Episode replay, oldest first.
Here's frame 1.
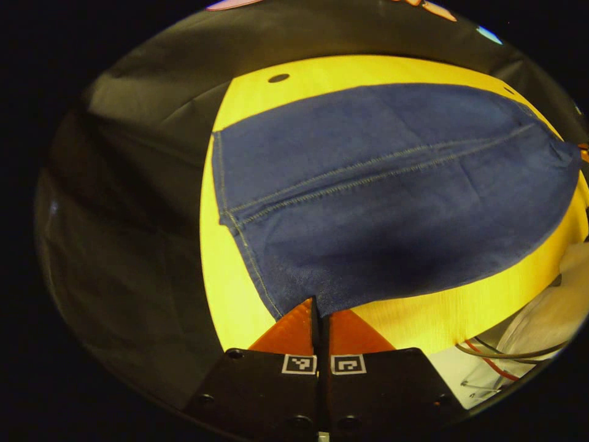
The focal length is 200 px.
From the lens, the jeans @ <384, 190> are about 7 inches away.
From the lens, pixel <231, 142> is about 11 inches away.
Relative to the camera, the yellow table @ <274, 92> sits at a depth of 12 inches.
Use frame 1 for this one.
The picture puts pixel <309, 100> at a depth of 10 inches.
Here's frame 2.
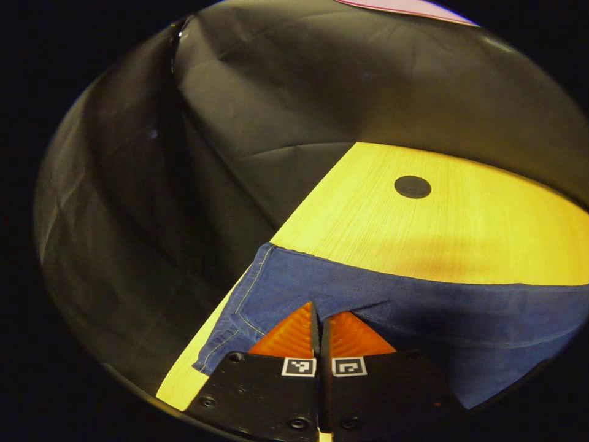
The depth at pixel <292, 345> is 3 inches.
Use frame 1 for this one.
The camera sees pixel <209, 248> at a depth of 9 inches.
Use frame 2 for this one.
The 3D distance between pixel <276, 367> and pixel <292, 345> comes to 1 inch.
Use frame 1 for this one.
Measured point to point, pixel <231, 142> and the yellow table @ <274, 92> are 7 inches apart.
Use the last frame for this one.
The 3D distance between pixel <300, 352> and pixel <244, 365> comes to 1 inch.
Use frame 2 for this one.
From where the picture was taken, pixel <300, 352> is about 3 inches away.
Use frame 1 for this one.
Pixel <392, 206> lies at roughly 7 inches from the camera.
